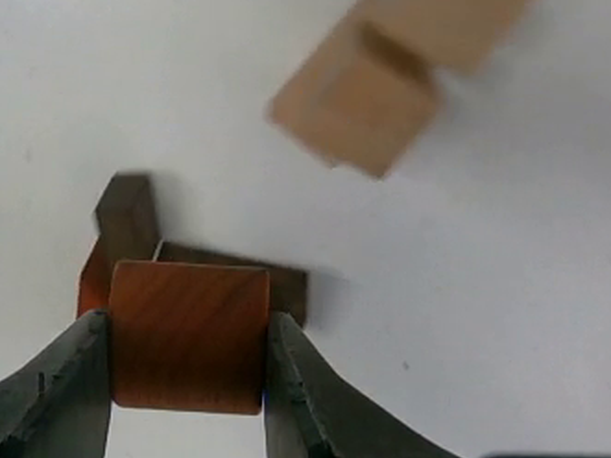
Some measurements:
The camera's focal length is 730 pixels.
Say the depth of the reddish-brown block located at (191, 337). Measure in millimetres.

approximately 134 mm

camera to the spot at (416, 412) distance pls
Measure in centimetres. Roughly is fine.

approximately 33 cm

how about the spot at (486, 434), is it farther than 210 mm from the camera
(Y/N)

Y

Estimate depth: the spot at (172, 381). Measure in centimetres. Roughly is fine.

approximately 13 cm

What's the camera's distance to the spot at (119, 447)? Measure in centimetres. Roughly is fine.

approximately 35 cm

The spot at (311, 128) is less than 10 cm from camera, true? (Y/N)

N

